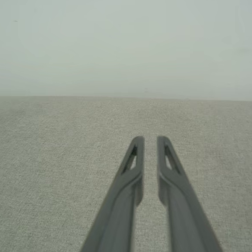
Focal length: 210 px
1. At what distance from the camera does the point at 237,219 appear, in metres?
0.223 metres
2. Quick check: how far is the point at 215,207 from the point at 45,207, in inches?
8.1 inches
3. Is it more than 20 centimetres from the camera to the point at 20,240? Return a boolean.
True
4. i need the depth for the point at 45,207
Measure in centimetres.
26.7 centimetres
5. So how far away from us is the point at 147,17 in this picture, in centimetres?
56.0 centimetres
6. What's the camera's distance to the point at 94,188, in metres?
0.280 metres
